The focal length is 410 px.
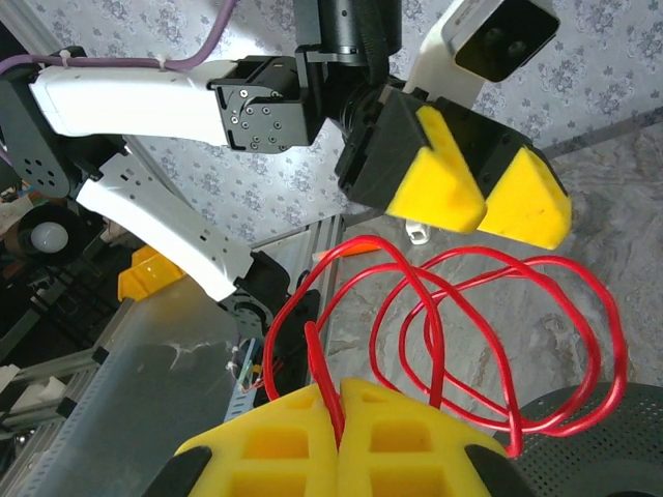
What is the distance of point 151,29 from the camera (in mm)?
648

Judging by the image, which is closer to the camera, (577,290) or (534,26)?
(534,26)

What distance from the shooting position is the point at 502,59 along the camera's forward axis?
215 millimetres

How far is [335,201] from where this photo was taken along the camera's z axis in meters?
0.803

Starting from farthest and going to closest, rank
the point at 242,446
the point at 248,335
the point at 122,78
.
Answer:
the point at 248,335
the point at 122,78
the point at 242,446

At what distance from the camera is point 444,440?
0.212ft

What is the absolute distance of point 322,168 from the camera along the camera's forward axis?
757 mm

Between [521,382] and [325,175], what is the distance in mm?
501

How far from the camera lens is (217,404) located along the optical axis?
577 millimetres

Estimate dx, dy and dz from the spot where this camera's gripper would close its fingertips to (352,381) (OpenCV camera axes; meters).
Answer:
(0.003, -0.006, -0.004)

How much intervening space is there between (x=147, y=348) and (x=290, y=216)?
38.1cm

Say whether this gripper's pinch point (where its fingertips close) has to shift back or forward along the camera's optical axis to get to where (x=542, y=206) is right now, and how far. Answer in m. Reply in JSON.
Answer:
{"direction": "forward", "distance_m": 0.130}

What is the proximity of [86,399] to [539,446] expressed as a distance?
0.778 m

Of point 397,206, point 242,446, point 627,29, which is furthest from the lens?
point 627,29

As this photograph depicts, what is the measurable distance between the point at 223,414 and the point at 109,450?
8.14 inches

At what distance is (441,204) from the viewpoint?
0.571ft

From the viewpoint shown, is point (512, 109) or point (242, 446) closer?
point (242, 446)

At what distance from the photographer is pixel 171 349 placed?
2.424 ft

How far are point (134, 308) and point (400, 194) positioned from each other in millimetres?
929

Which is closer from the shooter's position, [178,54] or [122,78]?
[122,78]

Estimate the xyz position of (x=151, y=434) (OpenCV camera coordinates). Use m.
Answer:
(-0.268, 0.274, 0.593)

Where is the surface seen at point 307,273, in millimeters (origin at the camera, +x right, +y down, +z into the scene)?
(-45, 44, 713)

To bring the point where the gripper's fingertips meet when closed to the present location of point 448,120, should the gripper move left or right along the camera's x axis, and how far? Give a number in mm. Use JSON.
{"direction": "right", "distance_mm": 64}

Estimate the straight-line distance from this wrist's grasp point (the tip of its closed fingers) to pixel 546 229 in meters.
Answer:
0.178

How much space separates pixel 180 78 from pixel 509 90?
0.519m

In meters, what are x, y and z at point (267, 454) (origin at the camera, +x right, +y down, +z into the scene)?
(-0.012, 0.036, 0.071)

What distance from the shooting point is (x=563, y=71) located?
1.991ft
